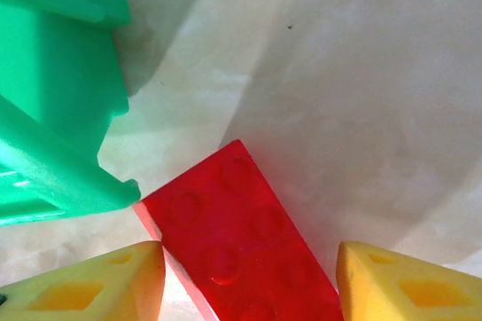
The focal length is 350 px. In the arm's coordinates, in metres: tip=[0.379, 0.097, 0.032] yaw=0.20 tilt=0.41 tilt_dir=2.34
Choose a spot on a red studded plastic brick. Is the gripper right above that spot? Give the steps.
Red studded plastic brick: pixel (244, 256)
Spot straight below the gripper: (251, 258)
Error right in the image ≈ -0.002 m
Error up in the image ≈ 0.000 m
Image right, in the arm's axes = (cos(yaw), sin(yaw)) = (cos(0.20), sin(0.20)) = (0.980, 0.199)
Image up, in the arm's axes = (-sin(yaw), cos(yaw)) = (-0.199, 0.980)
Move = error right × image right + error up × image up = -0.002 × (0.980, 0.199) + 0.000 × (-0.199, 0.980) = (-0.002, 0.000) m
New position = tip + move = (0.379, 0.097) + (-0.002, 0.000) = (0.377, 0.097) m
Length of the move = √((-0.002)² + 0.000²) = 0.002 m
Lined up (within 0.02 m)? 0.002 < 0.02, so yes
